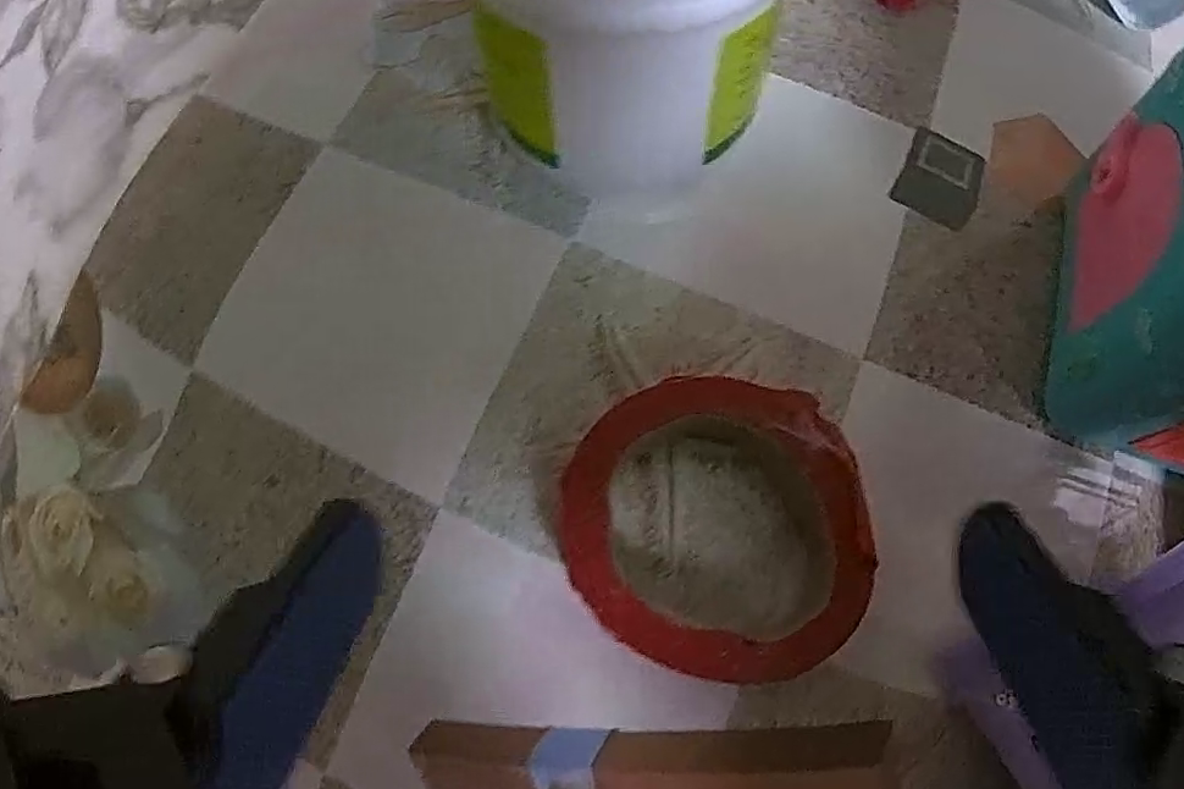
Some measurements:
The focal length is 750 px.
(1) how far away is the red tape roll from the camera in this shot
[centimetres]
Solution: Depth: 13.1 centimetres.
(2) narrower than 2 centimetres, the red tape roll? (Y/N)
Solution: N
